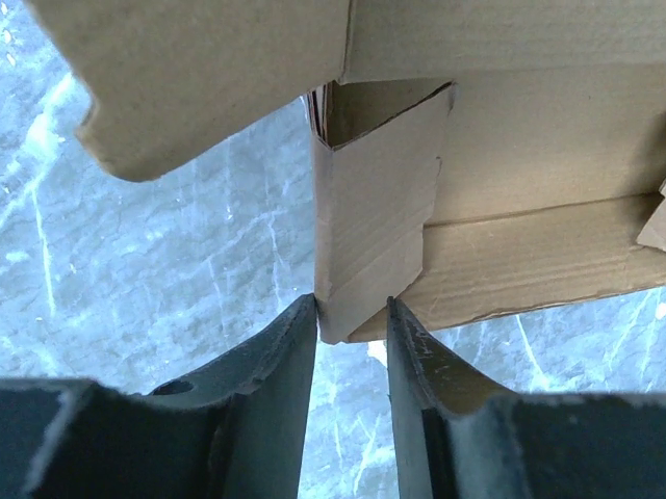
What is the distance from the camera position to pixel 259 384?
7.8cm

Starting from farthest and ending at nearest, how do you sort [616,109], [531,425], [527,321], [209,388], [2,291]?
[527,321], [2,291], [616,109], [209,388], [531,425]

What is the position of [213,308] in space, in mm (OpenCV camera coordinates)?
(-58, 29, 228)

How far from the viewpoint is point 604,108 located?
167 millimetres

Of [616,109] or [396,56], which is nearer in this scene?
[396,56]

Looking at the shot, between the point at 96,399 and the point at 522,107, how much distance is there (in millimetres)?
166

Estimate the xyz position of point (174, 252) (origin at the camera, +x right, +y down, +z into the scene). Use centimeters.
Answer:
(-7.5, 0.1, 22.0)

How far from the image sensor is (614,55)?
9.3 centimetres

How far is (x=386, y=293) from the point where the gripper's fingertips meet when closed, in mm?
28

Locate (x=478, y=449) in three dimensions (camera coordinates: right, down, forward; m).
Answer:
(0.014, 0.019, 0.041)

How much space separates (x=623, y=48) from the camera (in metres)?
0.092

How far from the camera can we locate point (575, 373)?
25.8 centimetres

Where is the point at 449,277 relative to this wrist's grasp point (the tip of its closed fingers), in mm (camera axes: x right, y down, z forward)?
(44, -6, 43)

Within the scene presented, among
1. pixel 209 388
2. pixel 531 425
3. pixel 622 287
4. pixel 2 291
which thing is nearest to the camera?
pixel 531 425

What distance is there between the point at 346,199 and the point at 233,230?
4.63 inches

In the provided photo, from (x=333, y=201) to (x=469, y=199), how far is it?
0.102 m

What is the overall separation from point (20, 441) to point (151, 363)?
21.3cm

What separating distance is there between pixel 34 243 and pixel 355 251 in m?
0.161

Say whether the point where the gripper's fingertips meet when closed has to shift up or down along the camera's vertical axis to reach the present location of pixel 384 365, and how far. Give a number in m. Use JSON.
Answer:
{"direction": "down", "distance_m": 0.045}

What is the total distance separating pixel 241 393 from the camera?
0.235 feet

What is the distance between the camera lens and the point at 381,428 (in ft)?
0.826

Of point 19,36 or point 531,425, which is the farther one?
point 19,36

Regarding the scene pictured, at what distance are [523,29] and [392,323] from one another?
0.073 metres

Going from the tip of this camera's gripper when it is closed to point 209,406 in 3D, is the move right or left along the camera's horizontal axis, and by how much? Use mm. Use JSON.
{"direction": "left", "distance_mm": 23}

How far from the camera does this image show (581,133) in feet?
0.573

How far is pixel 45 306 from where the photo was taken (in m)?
0.220

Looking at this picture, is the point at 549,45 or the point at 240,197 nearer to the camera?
the point at 549,45
